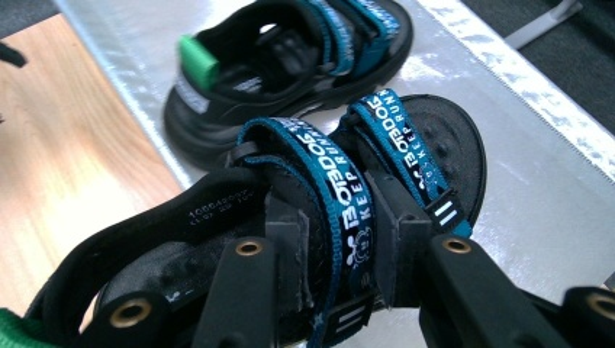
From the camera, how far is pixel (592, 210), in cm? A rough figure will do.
Somewhere near 21 centimeters.
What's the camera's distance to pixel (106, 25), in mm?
About 242 millimeters.
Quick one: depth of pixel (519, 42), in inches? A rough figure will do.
The camera is 50 inches from pixel (519, 42).
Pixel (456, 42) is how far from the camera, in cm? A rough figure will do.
25 centimeters from the camera.
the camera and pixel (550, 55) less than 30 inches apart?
no
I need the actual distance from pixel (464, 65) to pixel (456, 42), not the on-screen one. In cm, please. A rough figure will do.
The distance is about 2 centimeters.
